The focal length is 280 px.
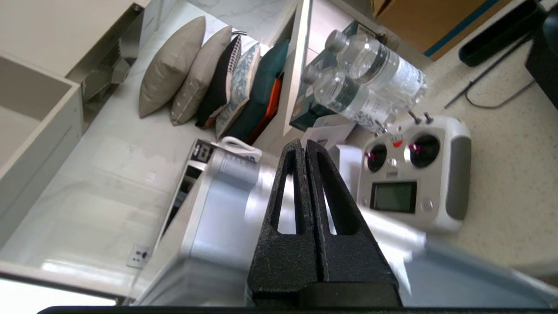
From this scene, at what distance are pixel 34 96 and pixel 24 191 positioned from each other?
40.2cm

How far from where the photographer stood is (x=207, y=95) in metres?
1.496

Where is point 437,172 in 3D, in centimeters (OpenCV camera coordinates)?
(19.4, 1.8, 34.6)

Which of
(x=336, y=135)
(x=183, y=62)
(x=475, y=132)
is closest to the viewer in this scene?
(x=475, y=132)

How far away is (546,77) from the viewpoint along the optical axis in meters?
0.301

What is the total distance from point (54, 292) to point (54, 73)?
881mm

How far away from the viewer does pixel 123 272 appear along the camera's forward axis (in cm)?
115.7

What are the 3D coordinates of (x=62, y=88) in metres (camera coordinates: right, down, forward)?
(-0.840, -0.269, 1.072)

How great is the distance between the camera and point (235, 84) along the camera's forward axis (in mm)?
1419

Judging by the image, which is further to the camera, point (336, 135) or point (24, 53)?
point (24, 53)

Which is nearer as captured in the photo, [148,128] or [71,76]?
[71,76]

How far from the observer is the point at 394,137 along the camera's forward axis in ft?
1.396

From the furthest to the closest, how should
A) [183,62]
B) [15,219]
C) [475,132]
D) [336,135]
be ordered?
[183,62]
[15,219]
[336,135]
[475,132]

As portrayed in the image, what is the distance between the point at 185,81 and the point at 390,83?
1211 millimetres

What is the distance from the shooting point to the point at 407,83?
0.468 m

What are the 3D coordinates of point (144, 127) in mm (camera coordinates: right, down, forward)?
(-740, -164, 1524)

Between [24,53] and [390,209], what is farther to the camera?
[24,53]

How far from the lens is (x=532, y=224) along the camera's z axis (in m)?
0.288

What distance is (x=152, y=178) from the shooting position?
4.643 feet

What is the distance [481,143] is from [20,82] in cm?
148.1

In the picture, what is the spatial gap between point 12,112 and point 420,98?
1592 mm

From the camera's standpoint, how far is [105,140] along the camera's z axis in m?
1.383

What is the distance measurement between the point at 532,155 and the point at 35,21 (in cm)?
157.9
